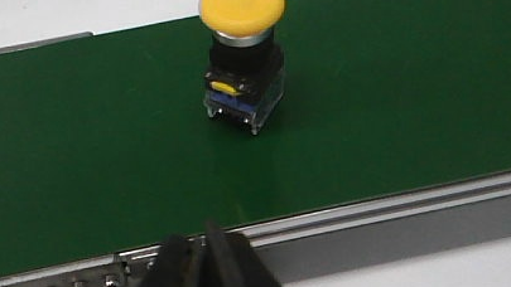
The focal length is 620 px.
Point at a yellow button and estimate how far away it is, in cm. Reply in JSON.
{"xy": [242, 4], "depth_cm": 26.2}
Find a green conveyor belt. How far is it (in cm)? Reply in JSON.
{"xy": [442, 76], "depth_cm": 33.3}
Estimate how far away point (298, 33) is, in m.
0.36
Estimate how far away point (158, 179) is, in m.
0.31
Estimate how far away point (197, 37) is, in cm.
36.9
